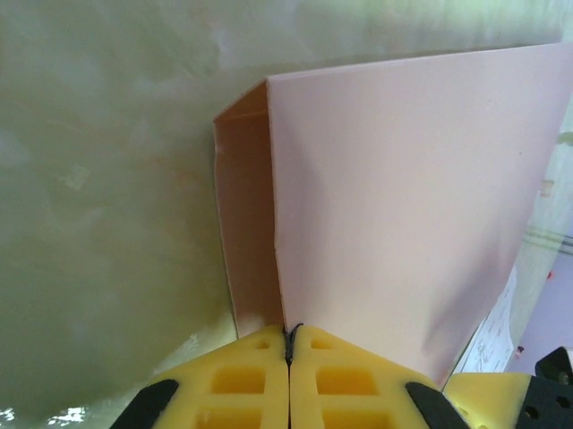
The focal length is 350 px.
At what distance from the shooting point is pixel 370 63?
0.106 meters

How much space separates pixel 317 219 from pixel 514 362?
2.547 feet

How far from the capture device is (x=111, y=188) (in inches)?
2.62

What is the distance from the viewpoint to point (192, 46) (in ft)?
0.229

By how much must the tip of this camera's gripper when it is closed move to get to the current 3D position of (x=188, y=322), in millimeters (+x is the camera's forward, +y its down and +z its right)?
(-7, -3, -26)

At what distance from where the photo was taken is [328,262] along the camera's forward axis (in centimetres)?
11.5

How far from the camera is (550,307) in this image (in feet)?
2.284

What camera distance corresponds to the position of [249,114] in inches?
3.23

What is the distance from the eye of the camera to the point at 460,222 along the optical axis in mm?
207

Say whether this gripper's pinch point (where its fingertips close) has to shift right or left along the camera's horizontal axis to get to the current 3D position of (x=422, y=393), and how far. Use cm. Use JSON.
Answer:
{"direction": "right", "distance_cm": 2.2}

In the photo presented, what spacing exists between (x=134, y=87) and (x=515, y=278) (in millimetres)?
466

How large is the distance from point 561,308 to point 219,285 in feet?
2.735

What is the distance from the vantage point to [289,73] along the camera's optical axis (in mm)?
86

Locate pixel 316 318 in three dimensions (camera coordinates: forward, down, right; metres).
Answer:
(0.120, 0.036, 0.010)

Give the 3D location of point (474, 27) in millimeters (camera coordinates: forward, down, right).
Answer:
(154, -83, 83)

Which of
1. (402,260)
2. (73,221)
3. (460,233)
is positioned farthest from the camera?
(460,233)

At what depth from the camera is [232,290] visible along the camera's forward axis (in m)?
0.094

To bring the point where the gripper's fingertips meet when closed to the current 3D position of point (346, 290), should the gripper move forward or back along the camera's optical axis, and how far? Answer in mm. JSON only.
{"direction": "forward", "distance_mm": 34}

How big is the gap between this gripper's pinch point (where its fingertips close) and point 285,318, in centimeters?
1.1

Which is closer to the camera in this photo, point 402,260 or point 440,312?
point 402,260

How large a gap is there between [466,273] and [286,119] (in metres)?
0.215

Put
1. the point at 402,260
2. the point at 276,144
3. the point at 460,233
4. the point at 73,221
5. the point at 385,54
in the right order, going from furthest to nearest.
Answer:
the point at 460,233, the point at 402,260, the point at 385,54, the point at 276,144, the point at 73,221

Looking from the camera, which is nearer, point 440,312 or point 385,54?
point 385,54

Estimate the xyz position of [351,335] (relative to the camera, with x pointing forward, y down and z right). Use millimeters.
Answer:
(144, 50, 27)

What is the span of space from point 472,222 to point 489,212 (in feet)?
0.110

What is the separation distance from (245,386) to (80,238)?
44mm

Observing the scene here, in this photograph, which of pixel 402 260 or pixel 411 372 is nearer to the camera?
pixel 411 372
